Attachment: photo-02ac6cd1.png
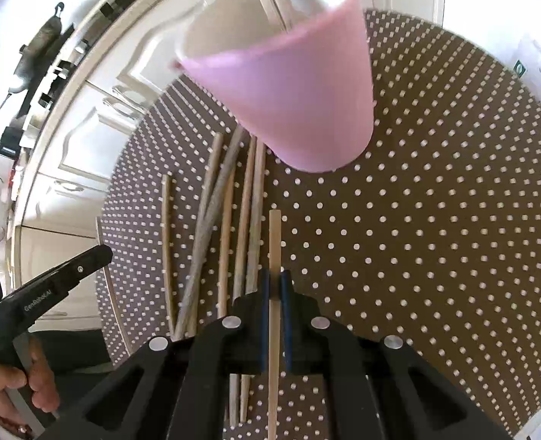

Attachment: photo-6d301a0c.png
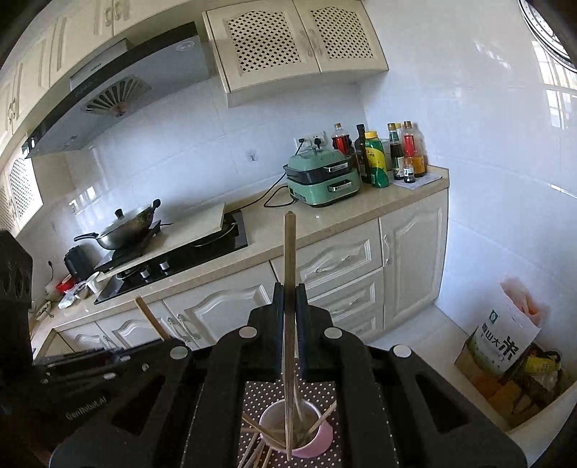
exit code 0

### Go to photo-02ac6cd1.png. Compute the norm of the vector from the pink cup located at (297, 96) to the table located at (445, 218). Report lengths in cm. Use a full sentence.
Taking depth into account, the pink cup located at (297, 96) and the table located at (445, 218) are 11.2 cm apart.

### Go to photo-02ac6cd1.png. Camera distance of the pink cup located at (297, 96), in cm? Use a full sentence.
The pink cup located at (297, 96) is at a depth of 8.0 cm.

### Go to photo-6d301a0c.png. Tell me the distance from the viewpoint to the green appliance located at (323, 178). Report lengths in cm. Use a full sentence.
The camera sees the green appliance located at (323, 178) at a depth of 76.9 cm.

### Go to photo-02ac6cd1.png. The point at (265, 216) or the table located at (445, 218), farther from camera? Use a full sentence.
Comparing how far the point at (265, 216) and the table located at (445, 218) are from the camera, the farther is the point at (265, 216).

